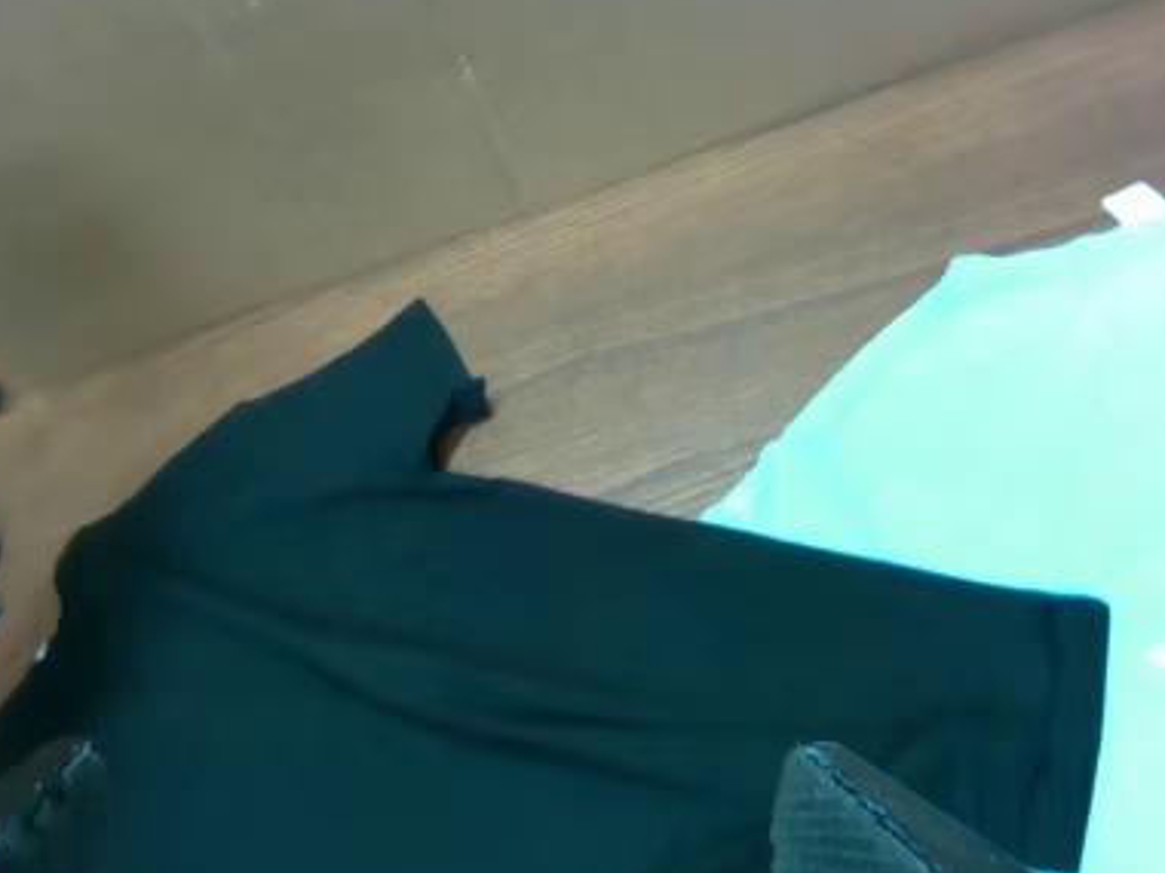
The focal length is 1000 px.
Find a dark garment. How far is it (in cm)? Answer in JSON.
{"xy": [446, 690], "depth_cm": 56.5}
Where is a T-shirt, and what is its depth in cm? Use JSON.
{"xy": [1129, 424], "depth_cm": 51.0}
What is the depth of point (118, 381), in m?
0.833
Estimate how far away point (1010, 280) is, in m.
0.579
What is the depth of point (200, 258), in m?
0.772
